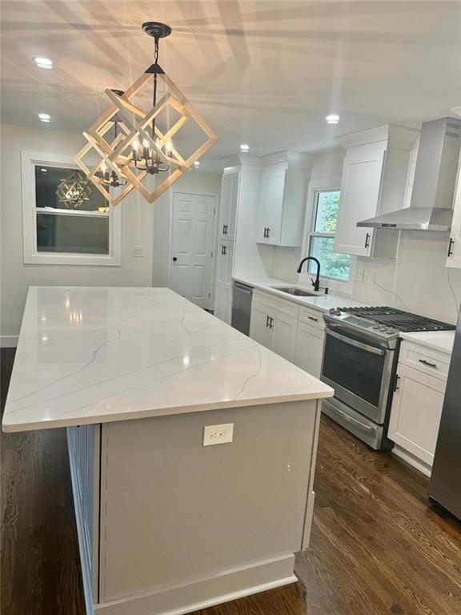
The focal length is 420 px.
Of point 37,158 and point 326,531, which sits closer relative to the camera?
point 326,531

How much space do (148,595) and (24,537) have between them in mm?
773

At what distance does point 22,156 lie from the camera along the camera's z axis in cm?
480

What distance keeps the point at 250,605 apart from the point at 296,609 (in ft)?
0.61

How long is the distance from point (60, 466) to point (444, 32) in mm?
3074

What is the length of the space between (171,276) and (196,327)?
4.81 metres

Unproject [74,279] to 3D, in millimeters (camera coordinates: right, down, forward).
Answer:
(-1930, -350, 5223)

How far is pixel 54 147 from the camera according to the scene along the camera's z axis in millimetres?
4906

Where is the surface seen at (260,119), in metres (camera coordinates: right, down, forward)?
(0.25, -1.58, 3.57)

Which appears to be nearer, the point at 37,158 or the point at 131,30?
the point at 131,30

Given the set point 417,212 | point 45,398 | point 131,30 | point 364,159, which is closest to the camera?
point 45,398

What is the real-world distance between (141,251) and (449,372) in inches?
159

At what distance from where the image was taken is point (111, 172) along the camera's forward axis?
2.99m

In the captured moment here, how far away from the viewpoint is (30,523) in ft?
6.93

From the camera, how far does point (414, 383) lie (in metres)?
2.82

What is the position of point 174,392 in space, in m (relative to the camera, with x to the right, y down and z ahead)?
(-0.21, 0.31, 1.56)

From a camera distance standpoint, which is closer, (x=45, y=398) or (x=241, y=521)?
(x=45, y=398)

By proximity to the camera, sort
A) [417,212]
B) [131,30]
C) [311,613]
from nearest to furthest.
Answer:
[311,613], [131,30], [417,212]

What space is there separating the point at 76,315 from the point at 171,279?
4.63 m

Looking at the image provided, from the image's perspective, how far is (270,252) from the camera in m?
5.75

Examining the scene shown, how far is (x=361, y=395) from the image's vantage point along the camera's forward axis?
3.21 meters

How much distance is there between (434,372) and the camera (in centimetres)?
267

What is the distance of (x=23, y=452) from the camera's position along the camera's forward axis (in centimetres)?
275
